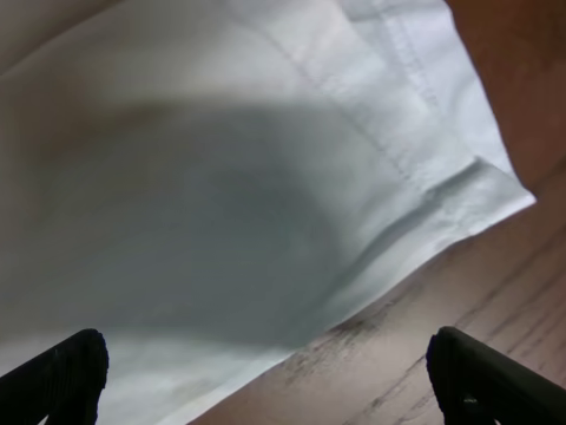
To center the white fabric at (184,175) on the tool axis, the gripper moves 1.1 in left and 1.1 in up.
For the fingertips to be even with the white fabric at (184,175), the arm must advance 1.9 in.
